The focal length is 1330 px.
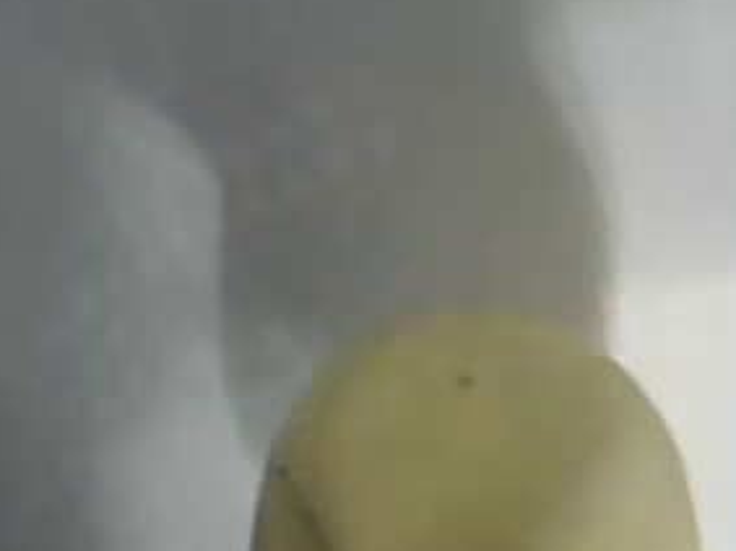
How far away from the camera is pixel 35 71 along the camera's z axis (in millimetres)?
182

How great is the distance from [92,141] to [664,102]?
7.7cm

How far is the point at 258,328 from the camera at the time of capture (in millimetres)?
188

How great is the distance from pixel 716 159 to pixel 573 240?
0.021m

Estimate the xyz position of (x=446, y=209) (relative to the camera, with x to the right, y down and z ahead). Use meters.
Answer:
(0.010, -0.009, 0.175)

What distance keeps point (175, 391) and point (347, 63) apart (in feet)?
0.184

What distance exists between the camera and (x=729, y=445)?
0.177 metres

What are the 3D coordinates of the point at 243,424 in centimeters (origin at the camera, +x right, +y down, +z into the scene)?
(-1.8, 2.2, 19.4)

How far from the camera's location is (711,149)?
163 mm

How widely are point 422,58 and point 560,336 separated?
0.041 meters

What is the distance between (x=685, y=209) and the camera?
0.167m

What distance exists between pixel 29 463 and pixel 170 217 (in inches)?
1.94

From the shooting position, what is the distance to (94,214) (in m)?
0.187

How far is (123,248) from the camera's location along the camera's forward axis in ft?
0.618

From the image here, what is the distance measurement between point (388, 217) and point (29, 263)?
0.177ft

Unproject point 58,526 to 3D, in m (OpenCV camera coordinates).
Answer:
(-0.048, 0.039, 0.209)

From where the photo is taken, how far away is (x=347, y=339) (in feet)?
0.606

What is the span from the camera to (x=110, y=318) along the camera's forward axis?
193 mm
